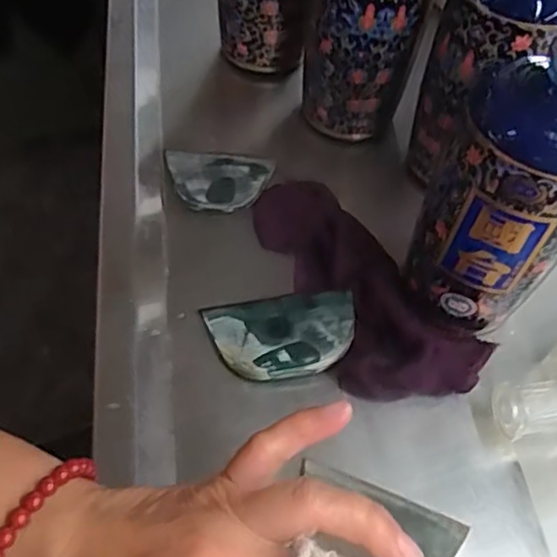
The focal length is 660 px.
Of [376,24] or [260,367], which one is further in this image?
[376,24]

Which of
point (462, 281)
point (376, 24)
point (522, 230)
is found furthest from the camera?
point (376, 24)

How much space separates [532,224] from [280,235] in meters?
0.18

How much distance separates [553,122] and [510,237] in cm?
6.1

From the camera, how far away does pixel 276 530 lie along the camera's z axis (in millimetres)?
239

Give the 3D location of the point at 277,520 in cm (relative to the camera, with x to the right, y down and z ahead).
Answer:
(0.0, 8.6, 23.9)

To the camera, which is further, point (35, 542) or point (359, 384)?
point (359, 384)

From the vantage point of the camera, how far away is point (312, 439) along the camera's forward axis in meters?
0.27

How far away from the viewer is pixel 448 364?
40.4 centimetres

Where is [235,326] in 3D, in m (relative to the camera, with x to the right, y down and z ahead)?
(-0.027, 0.029, 0.412)

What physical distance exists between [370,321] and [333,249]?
0.183ft

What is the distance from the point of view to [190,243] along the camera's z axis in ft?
1.50

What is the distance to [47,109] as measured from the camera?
4.912ft

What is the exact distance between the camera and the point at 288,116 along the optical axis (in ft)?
1.79

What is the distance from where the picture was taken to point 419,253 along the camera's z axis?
405mm

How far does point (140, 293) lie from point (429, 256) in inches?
13.79

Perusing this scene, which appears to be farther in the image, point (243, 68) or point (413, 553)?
point (243, 68)

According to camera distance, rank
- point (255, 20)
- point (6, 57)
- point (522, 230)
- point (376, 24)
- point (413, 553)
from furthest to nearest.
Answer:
point (6, 57) > point (255, 20) > point (376, 24) > point (522, 230) > point (413, 553)

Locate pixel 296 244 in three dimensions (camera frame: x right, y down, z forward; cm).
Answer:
(1.2, -2.3, 44.8)

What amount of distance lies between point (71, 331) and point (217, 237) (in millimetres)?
713

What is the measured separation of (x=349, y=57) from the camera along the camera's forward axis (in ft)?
1.48

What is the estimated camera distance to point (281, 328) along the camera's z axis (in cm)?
40.8

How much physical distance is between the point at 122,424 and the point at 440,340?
198 mm
